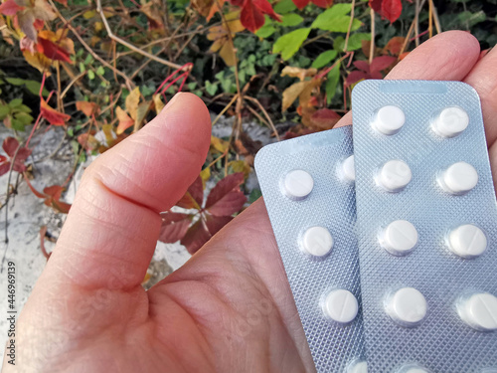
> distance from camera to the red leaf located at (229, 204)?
By my estimate, the red leaf located at (229, 204) is 413 millimetres from the camera.
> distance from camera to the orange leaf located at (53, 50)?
By my estimate, the orange leaf located at (53, 50) is 466 millimetres from the camera.
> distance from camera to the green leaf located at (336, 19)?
By my estimate, the green leaf located at (336, 19) is 464 millimetres from the camera.
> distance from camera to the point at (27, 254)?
By my estimate, the point at (27, 254) is 533 millimetres from the camera.
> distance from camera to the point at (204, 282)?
By my estimate, the point at (204, 282) is 367 millimetres from the camera.
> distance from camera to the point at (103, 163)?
By my estimate, the point at (103, 163) is 341 millimetres from the camera.
